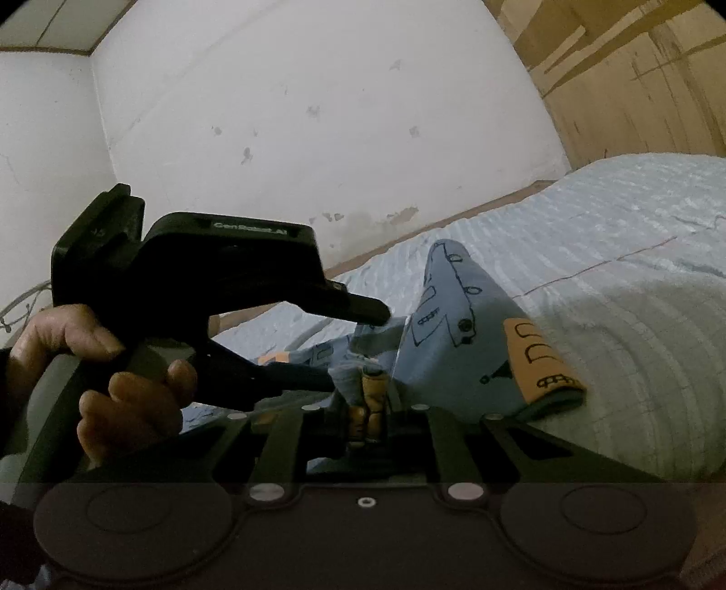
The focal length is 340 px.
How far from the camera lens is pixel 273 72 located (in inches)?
52.21

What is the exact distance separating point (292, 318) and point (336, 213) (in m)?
1.08

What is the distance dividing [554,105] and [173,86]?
6.556ft

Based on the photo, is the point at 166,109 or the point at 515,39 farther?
the point at 166,109

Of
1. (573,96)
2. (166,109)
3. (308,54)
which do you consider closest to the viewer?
(573,96)

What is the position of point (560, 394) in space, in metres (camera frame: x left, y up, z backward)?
(-0.070, -0.030, -0.107)

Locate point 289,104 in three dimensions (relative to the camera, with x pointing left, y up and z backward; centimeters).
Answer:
(37.7, 99.9, -137.8)

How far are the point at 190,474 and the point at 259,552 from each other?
2.8 cm

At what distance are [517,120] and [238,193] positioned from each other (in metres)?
1.39

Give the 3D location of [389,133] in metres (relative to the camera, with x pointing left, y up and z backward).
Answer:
(-0.096, 0.797, -1.360)

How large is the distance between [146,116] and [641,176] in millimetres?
2338

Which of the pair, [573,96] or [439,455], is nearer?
[439,455]

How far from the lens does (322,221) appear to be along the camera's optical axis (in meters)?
1.56

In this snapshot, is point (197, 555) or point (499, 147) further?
point (499, 147)

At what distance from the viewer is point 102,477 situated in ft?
0.16

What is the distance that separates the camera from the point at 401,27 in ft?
3.78

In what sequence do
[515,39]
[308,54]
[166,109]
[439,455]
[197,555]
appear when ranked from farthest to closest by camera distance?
1. [166,109]
2. [308,54]
3. [515,39]
4. [439,455]
5. [197,555]

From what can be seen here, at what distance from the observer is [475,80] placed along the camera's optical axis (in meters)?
1.19

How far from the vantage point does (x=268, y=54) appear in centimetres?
129.0

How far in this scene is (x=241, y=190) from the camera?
157.2 cm

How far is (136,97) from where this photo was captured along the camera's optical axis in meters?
1.46

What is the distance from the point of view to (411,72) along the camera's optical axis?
123.5cm

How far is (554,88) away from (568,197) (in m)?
1.01
